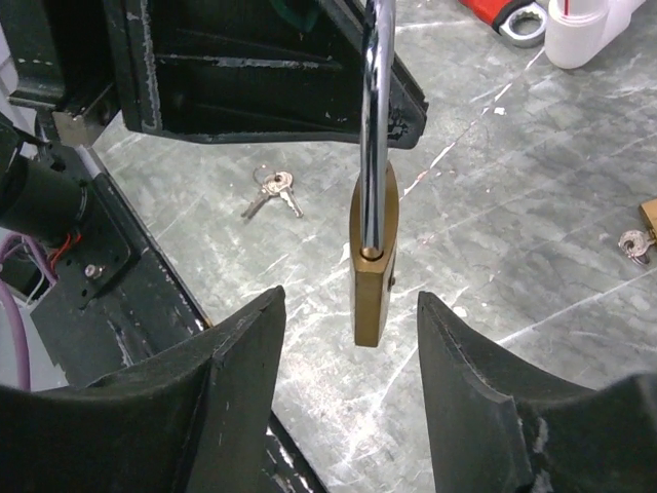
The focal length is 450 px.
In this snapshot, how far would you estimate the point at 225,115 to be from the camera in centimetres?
13.5

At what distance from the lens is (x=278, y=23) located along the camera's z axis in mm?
120

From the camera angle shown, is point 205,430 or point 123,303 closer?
point 205,430

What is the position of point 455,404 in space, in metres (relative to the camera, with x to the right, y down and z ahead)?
(0.023, 0.029, 0.079)

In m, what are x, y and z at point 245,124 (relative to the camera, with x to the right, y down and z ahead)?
(-0.024, -0.036, 0.135)

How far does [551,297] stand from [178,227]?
29.5cm

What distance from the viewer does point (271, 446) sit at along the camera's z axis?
29.3 cm

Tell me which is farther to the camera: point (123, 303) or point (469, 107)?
point (123, 303)

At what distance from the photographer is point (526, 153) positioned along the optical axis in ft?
0.925

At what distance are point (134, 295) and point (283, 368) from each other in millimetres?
155

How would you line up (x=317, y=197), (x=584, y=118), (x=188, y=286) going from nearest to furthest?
(x=584, y=118) < (x=317, y=197) < (x=188, y=286)

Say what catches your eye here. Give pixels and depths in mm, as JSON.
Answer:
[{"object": "padlock", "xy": [375, 277], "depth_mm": 135}]

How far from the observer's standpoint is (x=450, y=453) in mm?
84

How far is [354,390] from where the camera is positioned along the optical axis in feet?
0.925

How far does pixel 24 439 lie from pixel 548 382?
7.1 cm

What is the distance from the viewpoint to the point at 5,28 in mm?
100

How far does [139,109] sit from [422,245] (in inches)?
8.15

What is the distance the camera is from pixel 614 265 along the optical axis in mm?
241
